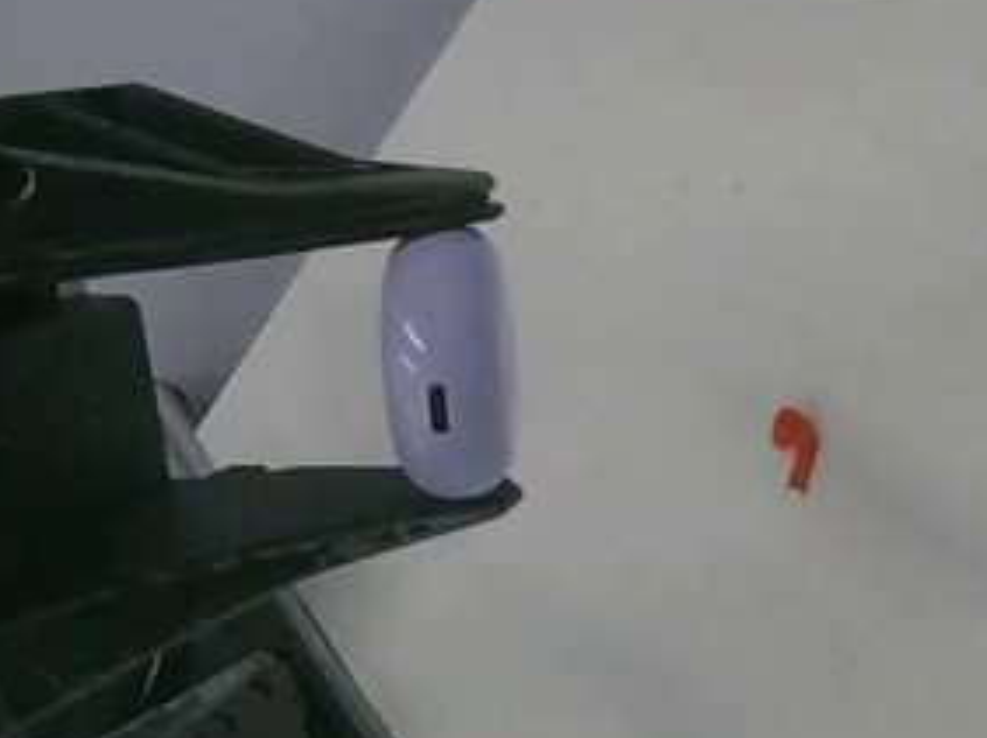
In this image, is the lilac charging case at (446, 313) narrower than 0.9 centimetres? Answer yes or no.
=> No
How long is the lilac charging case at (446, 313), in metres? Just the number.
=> 0.045
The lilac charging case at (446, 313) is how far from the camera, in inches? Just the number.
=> 8.9
